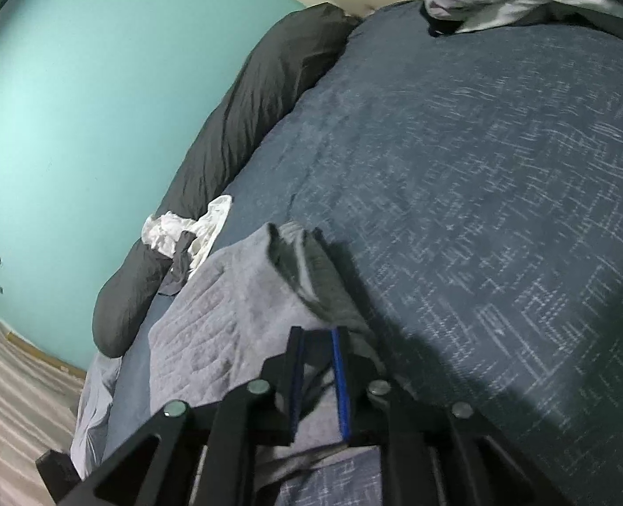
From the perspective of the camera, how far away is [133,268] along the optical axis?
3.143 feet

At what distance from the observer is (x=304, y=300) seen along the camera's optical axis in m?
0.15

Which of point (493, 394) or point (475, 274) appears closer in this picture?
point (493, 394)

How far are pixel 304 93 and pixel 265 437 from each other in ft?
3.02

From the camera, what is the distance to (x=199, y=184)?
0.86 metres

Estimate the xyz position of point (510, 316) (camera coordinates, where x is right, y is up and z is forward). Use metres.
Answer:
(0.089, -0.028, 0.095)

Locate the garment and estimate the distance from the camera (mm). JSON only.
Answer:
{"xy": [230, 325], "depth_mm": 170}

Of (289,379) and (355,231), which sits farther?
(355,231)

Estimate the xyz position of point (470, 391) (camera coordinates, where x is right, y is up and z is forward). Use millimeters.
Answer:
(70, -60, 93)

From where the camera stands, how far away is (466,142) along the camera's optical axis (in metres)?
0.17

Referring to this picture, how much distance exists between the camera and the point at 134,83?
0.82 metres

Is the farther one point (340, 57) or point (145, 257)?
point (145, 257)

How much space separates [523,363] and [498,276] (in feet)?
0.15

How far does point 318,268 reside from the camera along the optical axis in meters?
0.19

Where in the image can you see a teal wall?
(76, 95)

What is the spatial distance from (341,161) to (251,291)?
8.80 inches

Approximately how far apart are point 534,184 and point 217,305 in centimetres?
23.4

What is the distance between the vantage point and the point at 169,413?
6.1 cm

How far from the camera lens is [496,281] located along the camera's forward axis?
11.1 cm
